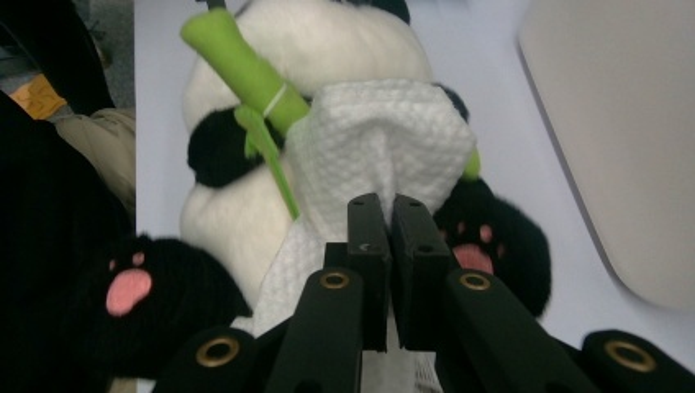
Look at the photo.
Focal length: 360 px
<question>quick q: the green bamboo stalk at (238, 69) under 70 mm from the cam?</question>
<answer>no</answer>
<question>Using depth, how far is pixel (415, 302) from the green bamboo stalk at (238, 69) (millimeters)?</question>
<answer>Somewhere around 106 mm.</answer>
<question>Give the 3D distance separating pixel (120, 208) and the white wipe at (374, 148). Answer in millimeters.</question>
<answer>322 mm</answer>
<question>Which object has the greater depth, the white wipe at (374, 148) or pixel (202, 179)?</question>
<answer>Pixel (202, 179) lies farther out.</answer>
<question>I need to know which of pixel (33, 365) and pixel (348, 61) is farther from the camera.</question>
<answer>Pixel (33, 365) is more distant.</answer>
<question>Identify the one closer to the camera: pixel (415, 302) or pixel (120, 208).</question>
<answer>That's pixel (415, 302).</answer>
